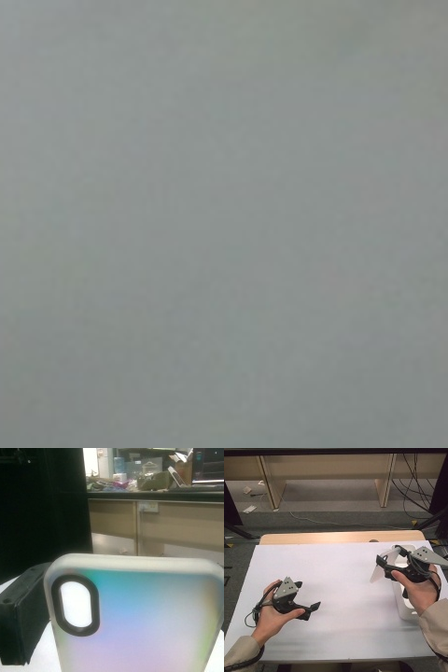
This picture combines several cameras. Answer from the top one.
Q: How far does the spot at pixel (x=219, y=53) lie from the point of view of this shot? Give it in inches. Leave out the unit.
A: 13.0
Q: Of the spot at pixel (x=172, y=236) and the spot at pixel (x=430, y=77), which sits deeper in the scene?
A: spot at pixel (x=430, y=77)
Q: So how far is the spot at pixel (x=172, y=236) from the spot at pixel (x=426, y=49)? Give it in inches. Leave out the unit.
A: 5.4
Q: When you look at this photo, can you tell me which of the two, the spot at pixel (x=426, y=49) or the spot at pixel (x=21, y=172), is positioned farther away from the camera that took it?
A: spot at pixel (x=426, y=49)
